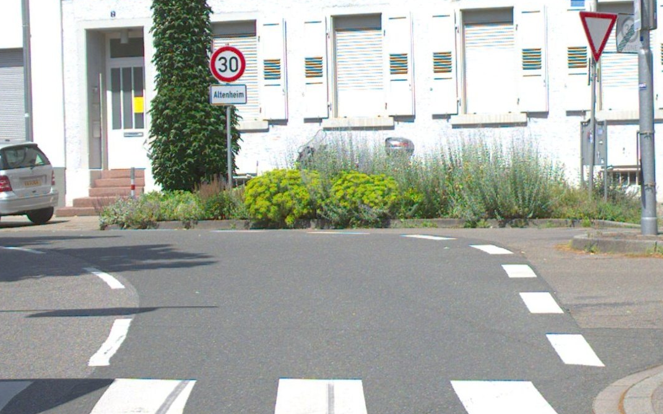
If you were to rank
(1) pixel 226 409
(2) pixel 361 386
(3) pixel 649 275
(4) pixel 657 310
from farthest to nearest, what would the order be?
(3) pixel 649 275, (4) pixel 657 310, (2) pixel 361 386, (1) pixel 226 409

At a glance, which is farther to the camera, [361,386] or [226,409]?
[361,386]

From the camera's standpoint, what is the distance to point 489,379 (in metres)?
12.7

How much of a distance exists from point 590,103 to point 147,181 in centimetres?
916

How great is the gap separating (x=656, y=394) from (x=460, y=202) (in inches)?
756

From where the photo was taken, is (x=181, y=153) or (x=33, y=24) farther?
(x=33, y=24)

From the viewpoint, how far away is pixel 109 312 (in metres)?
16.8

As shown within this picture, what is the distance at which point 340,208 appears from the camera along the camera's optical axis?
104 feet

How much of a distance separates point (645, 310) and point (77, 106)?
87.5 feet

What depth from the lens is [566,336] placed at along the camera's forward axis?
47.9 ft

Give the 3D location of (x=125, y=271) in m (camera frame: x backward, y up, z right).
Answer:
(-20.94, -0.63, -2.03)

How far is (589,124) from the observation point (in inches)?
1474

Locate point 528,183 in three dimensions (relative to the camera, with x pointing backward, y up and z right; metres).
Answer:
(-30.10, 0.33, 2.80)

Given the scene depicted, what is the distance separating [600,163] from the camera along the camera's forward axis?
37.4 m

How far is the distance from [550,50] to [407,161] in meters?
6.29

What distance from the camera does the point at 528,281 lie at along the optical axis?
18.5m

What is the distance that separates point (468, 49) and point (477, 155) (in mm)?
6068

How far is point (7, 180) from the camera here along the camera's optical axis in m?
38.0

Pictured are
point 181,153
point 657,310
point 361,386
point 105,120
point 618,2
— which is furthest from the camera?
point 105,120

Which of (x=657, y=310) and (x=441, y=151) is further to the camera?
(x=441, y=151)

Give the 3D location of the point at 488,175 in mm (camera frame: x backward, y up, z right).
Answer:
(-30915, 459, 2291)

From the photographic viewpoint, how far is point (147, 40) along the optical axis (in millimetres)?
41723

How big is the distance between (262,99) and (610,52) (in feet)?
21.0
